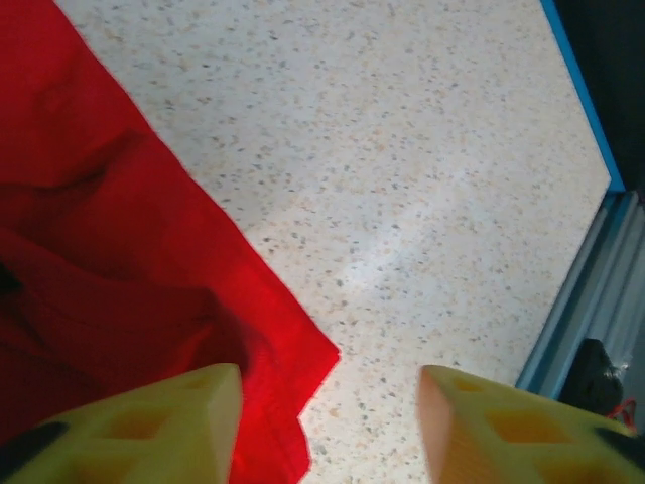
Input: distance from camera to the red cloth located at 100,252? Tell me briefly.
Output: 12.7 centimetres from the camera.
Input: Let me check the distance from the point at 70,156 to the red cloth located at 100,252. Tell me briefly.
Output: Somewhere around 3.3 centimetres.
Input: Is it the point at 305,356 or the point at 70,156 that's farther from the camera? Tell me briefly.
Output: The point at 305,356 sits farther back.
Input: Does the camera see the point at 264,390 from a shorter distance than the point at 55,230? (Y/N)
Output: N.
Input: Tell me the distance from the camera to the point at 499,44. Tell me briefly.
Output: That's 30.3 centimetres.
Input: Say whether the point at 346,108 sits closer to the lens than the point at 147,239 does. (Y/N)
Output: N.
